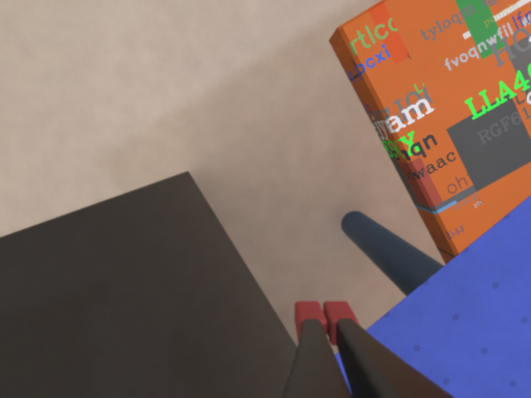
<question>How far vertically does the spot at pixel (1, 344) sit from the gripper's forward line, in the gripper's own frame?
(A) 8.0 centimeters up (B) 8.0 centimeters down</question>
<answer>(B) 8.0 centimeters down</answer>
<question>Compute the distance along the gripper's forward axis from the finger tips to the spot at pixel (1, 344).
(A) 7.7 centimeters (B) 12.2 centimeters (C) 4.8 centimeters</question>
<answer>(B) 12.2 centimeters</answer>
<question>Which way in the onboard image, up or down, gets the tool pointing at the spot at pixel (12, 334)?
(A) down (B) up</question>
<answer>(A) down</answer>
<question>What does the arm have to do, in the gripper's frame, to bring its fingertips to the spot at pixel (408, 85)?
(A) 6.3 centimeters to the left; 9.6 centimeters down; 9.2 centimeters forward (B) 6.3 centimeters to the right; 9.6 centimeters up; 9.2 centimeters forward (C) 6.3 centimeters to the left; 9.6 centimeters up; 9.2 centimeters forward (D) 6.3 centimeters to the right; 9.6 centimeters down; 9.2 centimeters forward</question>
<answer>(B) 6.3 centimeters to the right; 9.6 centimeters up; 9.2 centimeters forward</answer>
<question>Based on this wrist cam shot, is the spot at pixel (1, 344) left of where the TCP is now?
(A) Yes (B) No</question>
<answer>(A) Yes</answer>
